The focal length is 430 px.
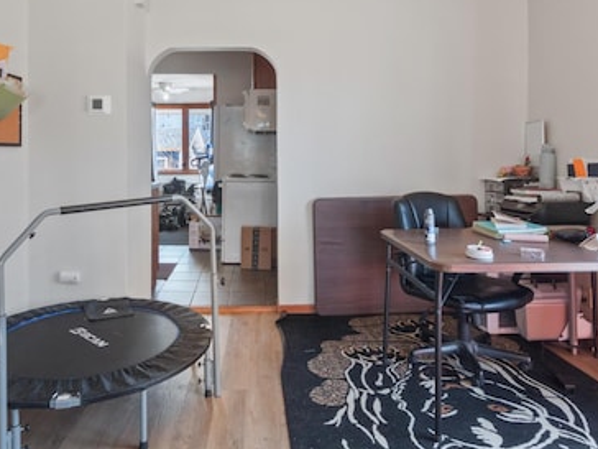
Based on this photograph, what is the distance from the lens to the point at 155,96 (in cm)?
785

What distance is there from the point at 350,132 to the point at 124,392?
2426 millimetres

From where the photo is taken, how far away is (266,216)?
198 inches

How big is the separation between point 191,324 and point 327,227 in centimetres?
138

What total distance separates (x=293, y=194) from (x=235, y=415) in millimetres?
1697

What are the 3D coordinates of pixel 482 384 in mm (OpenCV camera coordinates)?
(951, 816, 2582)

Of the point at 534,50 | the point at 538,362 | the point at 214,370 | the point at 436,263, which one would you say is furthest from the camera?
the point at 534,50

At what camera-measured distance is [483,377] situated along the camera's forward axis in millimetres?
2664

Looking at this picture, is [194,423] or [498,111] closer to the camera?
[194,423]

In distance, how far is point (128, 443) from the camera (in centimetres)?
198

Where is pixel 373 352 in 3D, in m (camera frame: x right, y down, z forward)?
(0.44, 0.77, 2.91)

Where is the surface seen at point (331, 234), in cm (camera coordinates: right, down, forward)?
(23, 5, 342)

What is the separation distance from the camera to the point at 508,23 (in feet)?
11.3

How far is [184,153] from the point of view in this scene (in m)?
8.50

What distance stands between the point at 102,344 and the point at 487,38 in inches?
136

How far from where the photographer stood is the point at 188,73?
252 inches

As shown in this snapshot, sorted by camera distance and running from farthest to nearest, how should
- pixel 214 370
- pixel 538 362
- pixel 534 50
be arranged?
pixel 534 50
pixel 538 362
pixel 214 370

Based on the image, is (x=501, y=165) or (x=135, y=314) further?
(x=501, y=165)

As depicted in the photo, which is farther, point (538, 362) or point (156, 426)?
point (538, 362)

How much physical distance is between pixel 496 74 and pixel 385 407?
2637 millimetres

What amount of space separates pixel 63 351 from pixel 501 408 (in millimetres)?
2142

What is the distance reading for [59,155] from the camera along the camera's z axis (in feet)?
8.86

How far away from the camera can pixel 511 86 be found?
11.5 feet
